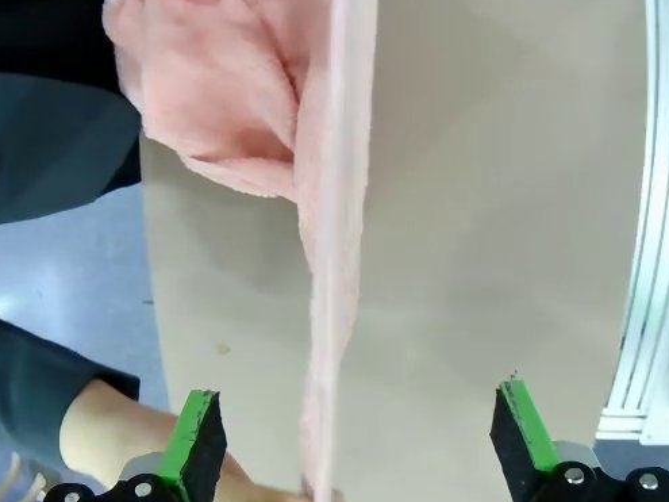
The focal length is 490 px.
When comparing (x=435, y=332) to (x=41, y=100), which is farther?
(x=435, y=332)

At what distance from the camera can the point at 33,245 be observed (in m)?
1.799

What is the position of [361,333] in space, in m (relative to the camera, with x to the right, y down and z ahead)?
(0.032, 0.098, 0.575)

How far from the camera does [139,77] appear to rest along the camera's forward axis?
490 millimetres

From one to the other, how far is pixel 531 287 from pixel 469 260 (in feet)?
0.254

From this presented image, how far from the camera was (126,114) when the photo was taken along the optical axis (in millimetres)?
552

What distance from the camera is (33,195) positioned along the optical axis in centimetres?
50.6

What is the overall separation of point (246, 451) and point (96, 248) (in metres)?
1.330

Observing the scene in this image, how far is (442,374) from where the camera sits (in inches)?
22.20

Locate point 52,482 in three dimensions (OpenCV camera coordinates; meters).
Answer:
(-1.588, 1.265, 2.196)

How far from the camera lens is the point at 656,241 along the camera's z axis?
597 mm

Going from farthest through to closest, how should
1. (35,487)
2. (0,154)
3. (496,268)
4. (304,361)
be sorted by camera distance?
(35,487), (304,361), (496,268), (0,154)

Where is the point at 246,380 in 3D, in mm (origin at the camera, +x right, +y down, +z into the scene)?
(-119, 173, 634)

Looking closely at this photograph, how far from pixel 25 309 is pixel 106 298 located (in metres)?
0.546

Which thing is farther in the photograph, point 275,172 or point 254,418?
point 254,418

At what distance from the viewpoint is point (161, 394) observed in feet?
5.932

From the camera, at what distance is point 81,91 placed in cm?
46.7

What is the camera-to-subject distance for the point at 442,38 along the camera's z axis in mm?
470

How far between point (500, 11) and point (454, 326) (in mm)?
352

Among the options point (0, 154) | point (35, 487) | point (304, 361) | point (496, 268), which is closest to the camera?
point (0, 154)

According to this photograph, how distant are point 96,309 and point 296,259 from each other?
1.529 metres

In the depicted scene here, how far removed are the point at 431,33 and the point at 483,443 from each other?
493 mm

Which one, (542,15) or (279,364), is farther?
(279,364)
